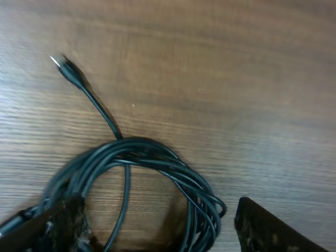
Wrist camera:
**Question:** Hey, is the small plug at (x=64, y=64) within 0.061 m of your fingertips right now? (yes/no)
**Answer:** No

